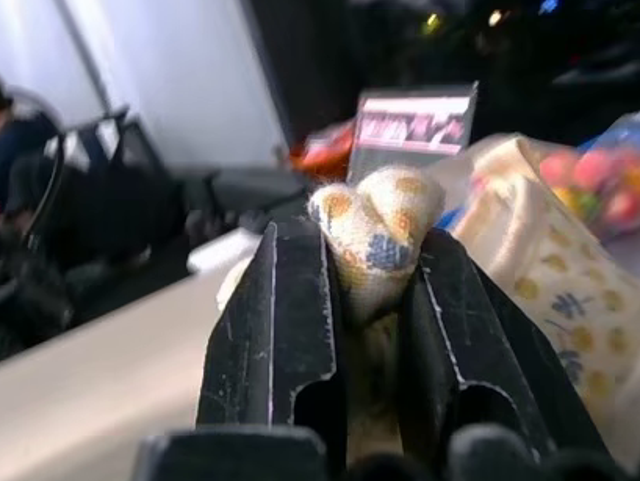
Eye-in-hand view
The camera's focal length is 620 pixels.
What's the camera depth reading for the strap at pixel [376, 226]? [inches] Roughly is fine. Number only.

3

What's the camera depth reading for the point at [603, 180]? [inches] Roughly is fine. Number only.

19

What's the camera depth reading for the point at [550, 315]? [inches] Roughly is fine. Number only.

5

